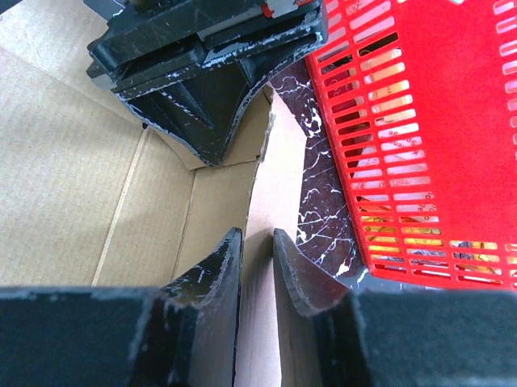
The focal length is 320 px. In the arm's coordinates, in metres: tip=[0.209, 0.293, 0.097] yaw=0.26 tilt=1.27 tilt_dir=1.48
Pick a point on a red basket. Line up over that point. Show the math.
Red basket: at (414, 76)
Where the gripper would land: (160, 248)
Gap right in the picture: about 0.194 m
Gap up in the picture: about 0.172 m
Picture right, in the arm's axes = (cos(yaw), sin(yaw)) = (cos(0.26), sin(0.26)) = (0.966, 0.257)
Picture up, in the arm's axes = (-sin(yaw), cos(yaw)) = (-0.257, 0.966)
Move = gap right * picture right + gap up * picture up = 0.194 * (0.966, 0.257) + 0.172 * (-0.257, 0.966) = (0.143, 0.216) m
Goal = tip + move = (0.209, 0.293) + (0.143, 0.216) = (0.352, 0.509) m
Distance to move = sqrt(0.143^2 + 0.216^2) = 0.259 m
Lined up already (within 0.02 m)? 0.259 >= 0.02, so no
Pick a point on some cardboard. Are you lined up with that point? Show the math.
Cardboard: at (105, 207)
Where the gripper would land: (160, 248)
Gap right in the picture: about -0.038 m
Gap up in the picture: about 0.020 m
Picture right, in the arm's axes = (cos(yaw), sin(yaw)) = (cos(0.26), sin(0.26)) = (0.966, 0.257)
Picture up, in the arm's axes = (-sin(yaw), cos(yaw)) = (-0.257, 0.966)
Move = gap right * picture right + gap up * picture up = -0.038 * (0.966, 0.257) + 0.020 * (-0.257, 0.966) = (-0.042, 0.010) m
Goal = tip + move = (0.209, 0.293) + (-0.042, 0.010) = (0.167, 0.303) m
Distance to move = sqrt((-0.042)^2 + 0.010^2) = 0.043 m
Lined up (within 0.02 m)? 0.043 >= 0.02, so no
